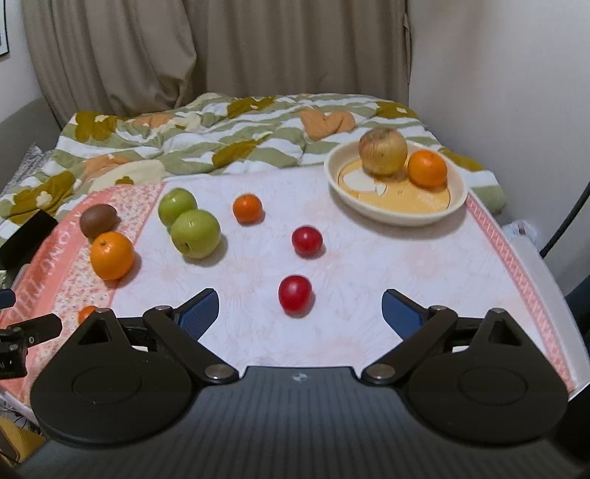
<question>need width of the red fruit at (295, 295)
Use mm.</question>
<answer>Side to side, the width of the red fruit at (295, 295) is about 29 mm.</answer>
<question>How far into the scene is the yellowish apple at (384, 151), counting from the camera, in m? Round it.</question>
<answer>The range from the camera to the yellowish apple at (384, 151) is 0.34 m.</answer>
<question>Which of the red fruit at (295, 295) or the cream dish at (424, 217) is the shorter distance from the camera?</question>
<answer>Looking at the red fruit at (295, 295) and the cream dish at (424, 217), the camera sits closer to the red fruit.</answer>
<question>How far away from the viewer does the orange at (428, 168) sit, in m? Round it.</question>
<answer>Measured from the camera, the orange at (428, 168) is 0.34 m away.</answer>
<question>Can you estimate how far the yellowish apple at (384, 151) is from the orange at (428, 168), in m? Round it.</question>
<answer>distance from the orange at (428, 168) to the yellowish apple at (384, 151) is roughly 0.07 m</answer>
